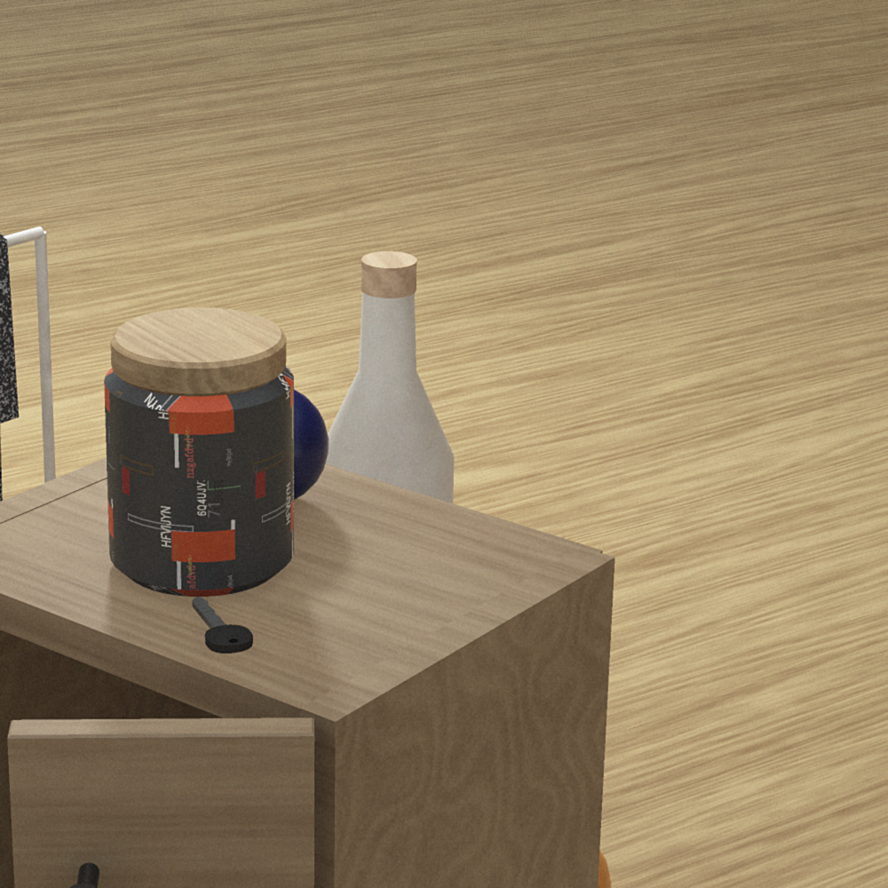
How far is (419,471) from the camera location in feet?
4.477

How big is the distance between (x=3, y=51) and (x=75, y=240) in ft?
2.602

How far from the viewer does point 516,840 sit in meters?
1.100

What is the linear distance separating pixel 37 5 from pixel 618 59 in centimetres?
79.8

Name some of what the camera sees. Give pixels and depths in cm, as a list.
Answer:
- key [221,631]: 102.6 cm

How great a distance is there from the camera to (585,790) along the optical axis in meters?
1.141

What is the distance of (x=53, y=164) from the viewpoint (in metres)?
2.618

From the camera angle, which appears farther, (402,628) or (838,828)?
(838,828)

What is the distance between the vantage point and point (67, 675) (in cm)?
119.4

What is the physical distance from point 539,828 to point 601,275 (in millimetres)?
1243

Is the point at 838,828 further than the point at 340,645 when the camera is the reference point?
Yes

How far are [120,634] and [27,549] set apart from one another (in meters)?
0.097

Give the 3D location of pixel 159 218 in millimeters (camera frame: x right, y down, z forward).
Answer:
(-278, -220, 2446)

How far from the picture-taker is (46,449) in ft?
4.994

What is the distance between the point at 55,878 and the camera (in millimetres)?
972

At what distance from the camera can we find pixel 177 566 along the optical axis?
1.053 metres

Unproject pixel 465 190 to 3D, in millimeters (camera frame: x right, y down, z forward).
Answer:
(22, -260, 2562)
